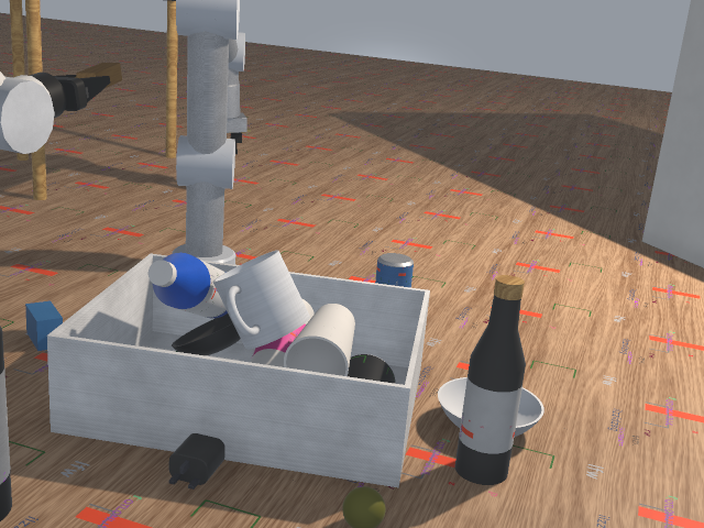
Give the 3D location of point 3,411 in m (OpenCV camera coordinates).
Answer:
(-0.324, 0.137, 0.791)

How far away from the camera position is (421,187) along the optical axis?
2237 millimetres

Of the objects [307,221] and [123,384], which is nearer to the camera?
[123,384]

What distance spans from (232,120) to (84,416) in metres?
1.099

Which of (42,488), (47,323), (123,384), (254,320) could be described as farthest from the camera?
(47,323)

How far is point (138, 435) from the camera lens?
0.952 m

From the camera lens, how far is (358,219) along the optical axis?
1.901 metres

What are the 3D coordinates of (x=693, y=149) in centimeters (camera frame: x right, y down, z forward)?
(70.8, -23.8, 176.3)

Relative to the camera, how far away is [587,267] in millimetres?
1706

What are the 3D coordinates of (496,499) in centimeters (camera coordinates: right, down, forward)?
(15.5, 25.4, 91.5)

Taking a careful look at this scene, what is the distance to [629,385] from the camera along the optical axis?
120.9 cm

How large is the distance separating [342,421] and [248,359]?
308mm

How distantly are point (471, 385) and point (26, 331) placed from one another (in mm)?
658

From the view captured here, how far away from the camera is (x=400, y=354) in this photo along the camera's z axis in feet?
3.915

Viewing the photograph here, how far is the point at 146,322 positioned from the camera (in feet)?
3.986

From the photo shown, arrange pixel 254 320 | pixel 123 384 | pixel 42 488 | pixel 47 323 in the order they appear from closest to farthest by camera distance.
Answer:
pixel 42 488
pixel 123 384
pixel 254 320
pixel 47 323

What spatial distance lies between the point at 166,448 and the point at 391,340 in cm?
36.7

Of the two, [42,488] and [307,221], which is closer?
[42,488]

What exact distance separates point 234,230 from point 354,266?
11.75 inches

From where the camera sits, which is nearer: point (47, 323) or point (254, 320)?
point (254, 320)

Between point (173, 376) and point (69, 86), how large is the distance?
0.583m

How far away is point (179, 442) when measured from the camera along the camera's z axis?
37.27 inches

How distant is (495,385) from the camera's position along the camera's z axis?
0.900 m
